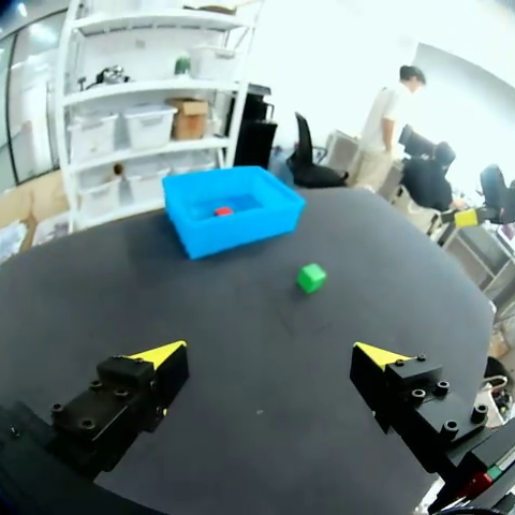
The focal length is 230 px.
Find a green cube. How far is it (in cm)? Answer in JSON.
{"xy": [310, 278], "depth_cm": 33.9}
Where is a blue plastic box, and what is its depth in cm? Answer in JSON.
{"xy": [244, 227], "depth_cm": 36.7}
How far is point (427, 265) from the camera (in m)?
0.519
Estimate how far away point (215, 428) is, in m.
0.184
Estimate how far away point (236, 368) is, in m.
0.240
